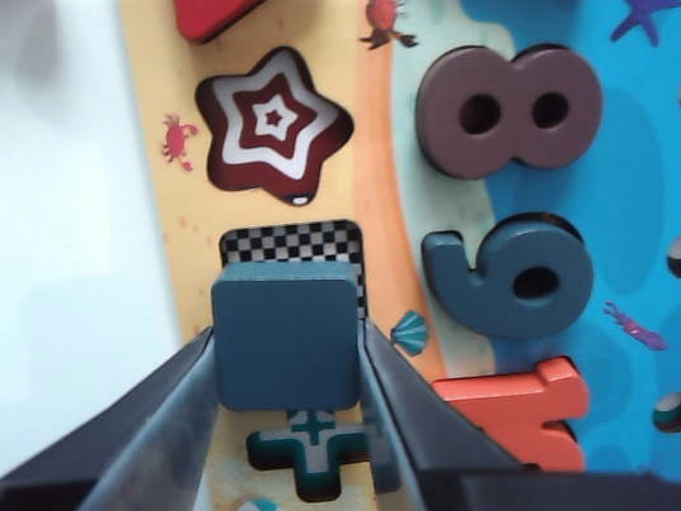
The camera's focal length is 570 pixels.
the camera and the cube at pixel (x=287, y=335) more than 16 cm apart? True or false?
False.
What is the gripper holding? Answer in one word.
Block
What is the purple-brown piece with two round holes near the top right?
A number eight
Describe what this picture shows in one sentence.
A gripper holds a dark blue square block over a colorful beach-themed puzzle board with number pieces and empty star-shaped, square and plus-shaped slots.
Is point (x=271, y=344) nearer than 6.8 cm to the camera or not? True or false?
False.
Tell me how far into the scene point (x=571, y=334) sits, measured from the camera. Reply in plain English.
Estimated at 15.8 cm.
